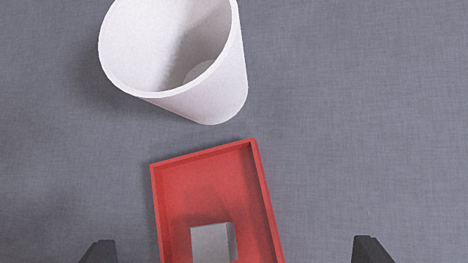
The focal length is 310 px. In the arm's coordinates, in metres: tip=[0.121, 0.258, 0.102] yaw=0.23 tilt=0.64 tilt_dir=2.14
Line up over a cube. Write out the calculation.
Cube: pixel (213, 243)
Going straight down, the gripper lands at: (261, 241)
Offset right in the picture: about -0.024 m
Offset up in the picture: about 0.000 m
Picture right, in the arm's axes = (cos(yaw), sin(yaw)) = (cos(0.23), sin(0.23)) = (0.974, 0.228)
Picture up, in the arm's axes = (-sin(yaw), cos(yaw)) = (-0.228, 0.974)
Move = offset right * picture right + offset up * picture up = -0.024 * (0.974, 0.228) + 0.000 * (-0.228, 0.974) = (-0.023, -0.005) m
Goal = tip + move = (0.121, 0.258) + (-0.023, -0.005) = (0.098, 0.253) m
Distance to move = sqrt((-0.023)^2 + (-0.005)^2) = 0.024 m
Lined up to begin with (within 0.02 m)? 0.024 >= 0.02, so no
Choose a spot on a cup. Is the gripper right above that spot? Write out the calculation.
Cup: pixel (178, 55)
Going straight down, the gripper lands at: (261, 241)
Offset right in the picture: about -0.050 m
Offset up in the picture: about 0.123 m
Picture right, in the arm's axes = (cos(yaw), sin(yaw)) = (cos(0.23), sin(0.23)) = (0.974, 0.228)
Picture up, in the arm's axes = (-sin(yaw), cos(yaw)) = (-0.228, 0.974)
Move = offset right * picture right + offset up * picture up = -0.050 * (0.974, 0.228) + 0.123 * (-0.228, 0.974) = (-0.077, 0.108) m
Goal = tip + move = (0.121, 0.258) + (-0.077, 0.108) = (0.044, 0.366) m
Distance to move = sqrt((-0.077)^2 + 0.108^2) = 0.133 m
Lined up (within 0.02 m)? 0.133 >= 0.02, so no
